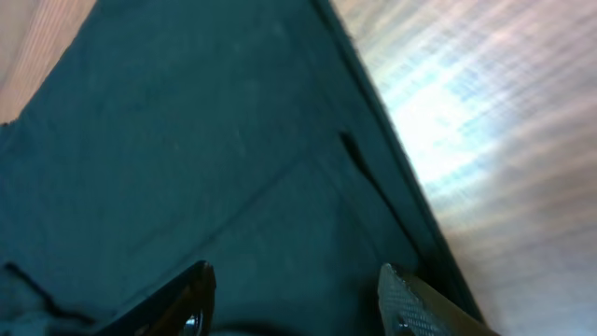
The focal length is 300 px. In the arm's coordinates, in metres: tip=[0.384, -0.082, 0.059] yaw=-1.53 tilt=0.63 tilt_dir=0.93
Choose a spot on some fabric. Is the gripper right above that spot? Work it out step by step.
Fabric: pixel (177, 159)
Going straight down, the gripper lands at: (361, 230)
Offset right in the picture ≈ -0.144 m
Offset up in the picture ≈ 0.034 m
Picture right, in the arm's axes = (cos(yaw), sin(yaw)) = (cos(-1.53), sin(-1.53)) = (0.041, -0.999)
Picture up, in the arm's axes = (-sin(yaw), cos(yaw)) = (0.999, 0.041)
Move = offset right · picture right + offset up · picture up = -0.144 · (0.041, -0.999) + 0.034 · (0.999, 0.041) = (0.028, 0.145) m
Target = tip + move = (0.384, -0.082) + (0.028, 0.145) = (0.412, 0.063) m
Distance to move = √(0.028² + 0.145²) = 0.148 m
Lined up (within 0.02 m)? 0.148 ≥ 0.02, so no
